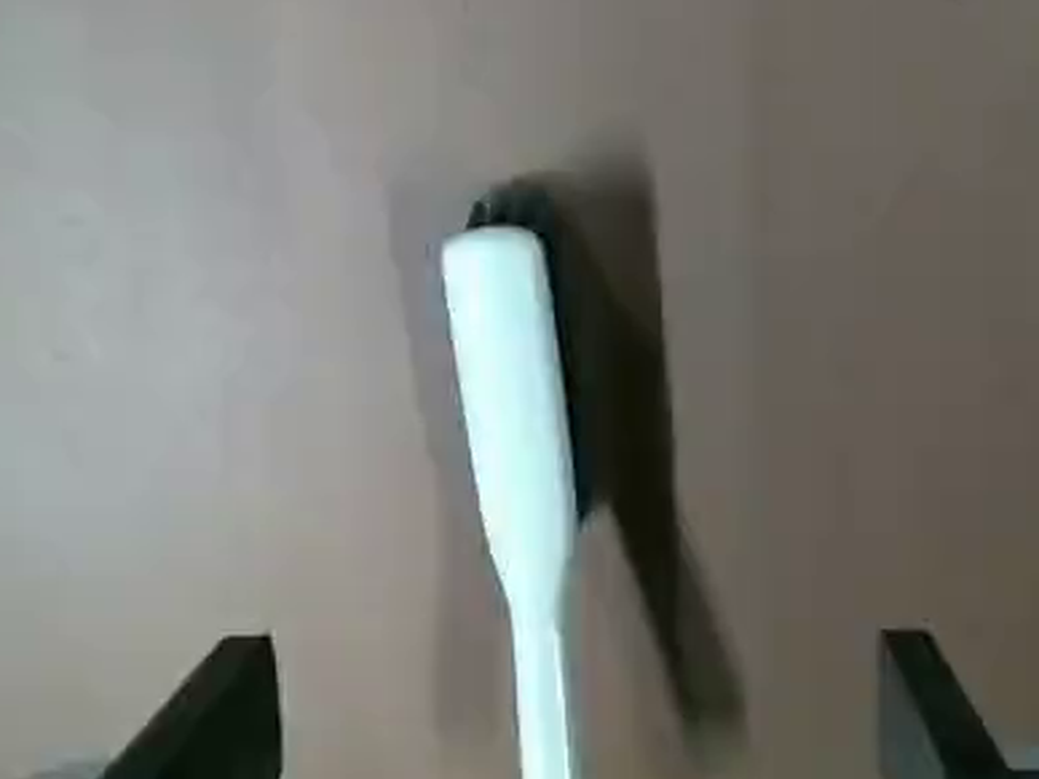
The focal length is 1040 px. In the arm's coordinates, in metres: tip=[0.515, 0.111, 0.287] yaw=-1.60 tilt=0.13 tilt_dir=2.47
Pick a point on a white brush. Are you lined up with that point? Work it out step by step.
White brush: at (494, 263)
Spot straight below the gripper: (680, 260)
Offset right in the picture ≈ -0.064 m
Offset up in the picture ≈ 0.010 m
Picture right, in the arm's axes = (cos(yaw), sin(yaw)) = (cos(-1.60), sin(-1.60)) = (-0.029, -1.000)
Picture up, in the arm's axes = (-sin(yaw), cos(yaw)) = (1.000, -0.029)
Move = offset right × picture right + offset up × picture up = -0.064 × (-0.029, -1.000) + 0.010 × (1.000, -0.029) = (0.012, 0.064) m
Target = tip + move = (0.515, 0.111) + (0.012, 0.064) = (0.527, 0.175) m
Length of the move = √(0.012² + 0.064²) = 0.065 m
Lined up (within 0.02 m)? 0.065 ≥ 0.02, so no
